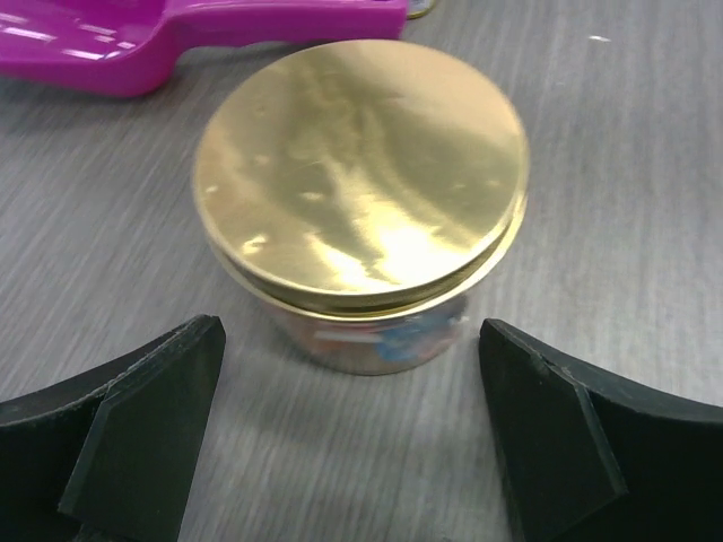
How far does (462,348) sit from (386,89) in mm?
87

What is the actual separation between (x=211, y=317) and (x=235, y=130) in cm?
6.1

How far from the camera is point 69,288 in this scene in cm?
18.1

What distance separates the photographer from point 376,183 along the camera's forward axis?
0.103 meters

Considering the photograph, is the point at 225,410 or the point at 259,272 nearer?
the point at 259,272

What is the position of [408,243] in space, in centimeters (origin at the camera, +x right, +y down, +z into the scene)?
(1.0, -0.6, 9.5)

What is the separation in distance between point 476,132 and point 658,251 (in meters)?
0.103

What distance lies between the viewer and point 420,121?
0.110 metres

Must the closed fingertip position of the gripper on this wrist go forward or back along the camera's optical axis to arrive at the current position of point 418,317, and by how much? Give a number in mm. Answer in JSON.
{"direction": "back", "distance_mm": 47}

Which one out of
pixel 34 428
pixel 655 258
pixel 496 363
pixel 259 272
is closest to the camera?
pixel 34 428

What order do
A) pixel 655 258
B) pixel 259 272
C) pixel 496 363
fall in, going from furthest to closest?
pixel 655 258 > pixel 496 363 > pixel 259 272

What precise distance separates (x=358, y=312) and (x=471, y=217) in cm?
3.2

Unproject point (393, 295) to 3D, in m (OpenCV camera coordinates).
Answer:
(0.006, 0.005, 0.092)

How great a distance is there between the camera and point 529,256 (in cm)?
16.7

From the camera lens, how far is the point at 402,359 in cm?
13.5

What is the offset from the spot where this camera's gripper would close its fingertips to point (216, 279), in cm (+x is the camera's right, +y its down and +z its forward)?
(-5.5, -1.6, 2.7)

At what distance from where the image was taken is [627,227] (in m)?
0.168

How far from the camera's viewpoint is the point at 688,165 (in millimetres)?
178

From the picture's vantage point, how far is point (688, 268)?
0.520 feet

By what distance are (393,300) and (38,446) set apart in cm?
6.4

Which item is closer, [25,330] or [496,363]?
[496,363]

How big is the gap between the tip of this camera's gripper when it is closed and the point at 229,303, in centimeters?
5.3

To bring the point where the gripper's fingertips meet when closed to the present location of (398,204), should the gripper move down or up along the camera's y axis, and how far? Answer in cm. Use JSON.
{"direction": "up", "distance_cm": 3.4}

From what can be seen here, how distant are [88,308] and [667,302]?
0.712 feet

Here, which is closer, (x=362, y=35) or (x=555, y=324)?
(x=555, y=324)

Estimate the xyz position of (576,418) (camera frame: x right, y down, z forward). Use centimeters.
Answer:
(4.2, 2.9, 8.7)

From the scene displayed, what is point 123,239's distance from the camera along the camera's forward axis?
19.0cm
